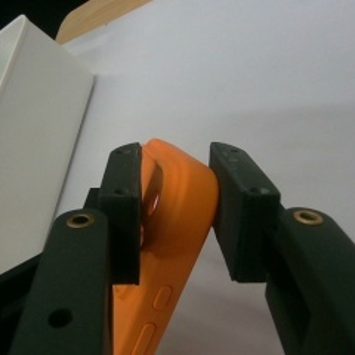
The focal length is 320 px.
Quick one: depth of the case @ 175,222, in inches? Approximately 3.4 inches
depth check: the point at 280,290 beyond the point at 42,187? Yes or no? No
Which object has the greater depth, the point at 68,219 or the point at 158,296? The point at 158,296
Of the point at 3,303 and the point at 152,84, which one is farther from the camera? The point at 152,84
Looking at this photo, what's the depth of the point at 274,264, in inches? Approximately 3.0 inches
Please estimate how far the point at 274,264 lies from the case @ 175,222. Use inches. Approximately 1.1 inches
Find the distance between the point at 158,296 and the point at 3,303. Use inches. Approximately 1.8 inches
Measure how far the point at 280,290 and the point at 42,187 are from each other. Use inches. Approximately 11.1 inches
